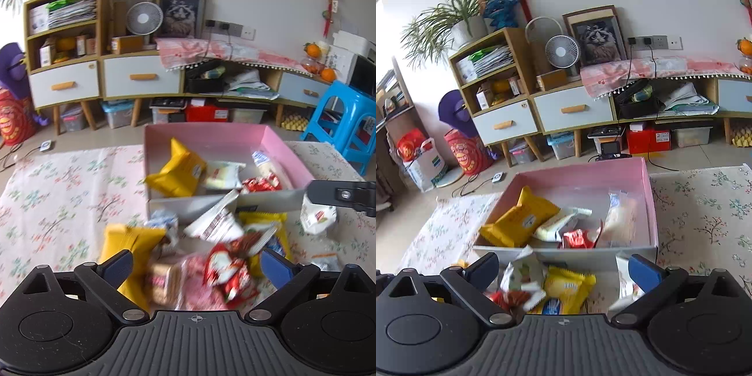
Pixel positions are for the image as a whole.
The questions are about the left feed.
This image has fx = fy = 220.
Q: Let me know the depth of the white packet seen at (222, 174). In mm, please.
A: The white packet seen at (222, 174) sits about 313 mm away.
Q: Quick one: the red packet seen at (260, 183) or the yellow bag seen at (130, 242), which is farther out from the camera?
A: The red packet is the more distant one.
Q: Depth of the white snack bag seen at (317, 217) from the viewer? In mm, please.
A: About 260 mm from the camera.
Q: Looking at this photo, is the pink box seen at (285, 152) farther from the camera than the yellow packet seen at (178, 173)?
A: yes
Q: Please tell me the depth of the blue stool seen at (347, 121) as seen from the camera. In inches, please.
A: Approximately 32.8 in.
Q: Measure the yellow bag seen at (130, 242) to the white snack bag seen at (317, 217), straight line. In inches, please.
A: 9.6 in or so.
